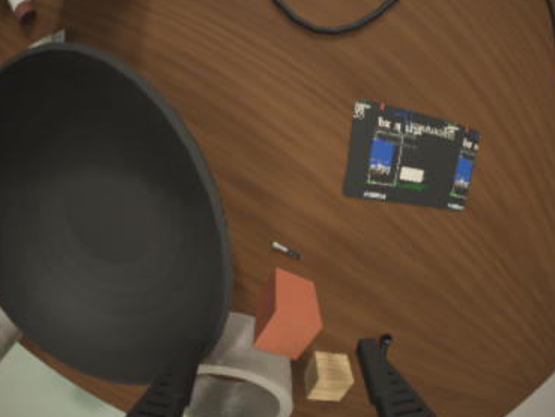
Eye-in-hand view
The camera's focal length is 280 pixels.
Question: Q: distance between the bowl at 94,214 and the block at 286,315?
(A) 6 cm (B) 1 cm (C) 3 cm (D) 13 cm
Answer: (D)

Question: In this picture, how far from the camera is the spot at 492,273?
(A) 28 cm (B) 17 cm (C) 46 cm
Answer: (B)

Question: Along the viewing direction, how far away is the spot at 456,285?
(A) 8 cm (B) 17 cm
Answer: (B)

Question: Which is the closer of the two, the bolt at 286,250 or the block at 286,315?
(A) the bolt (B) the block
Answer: (B)

